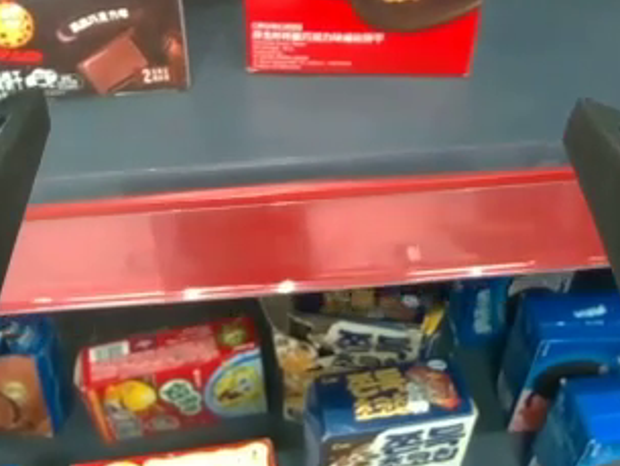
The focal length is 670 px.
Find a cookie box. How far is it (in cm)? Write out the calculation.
Location: (169, 379)
Edges: (81, 397), (260, 362)
Apparent span = sqrt((260 - 81)**2 + (397 - 362)**2) = 182 px
Physical span ~ 15.8 cm
Distance from the camera = focal length * physical span / apparent span = 670 * 15.8 / 182 = 58.2 cm
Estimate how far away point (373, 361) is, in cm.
53.8
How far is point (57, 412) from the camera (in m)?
0.61
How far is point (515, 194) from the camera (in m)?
0.24
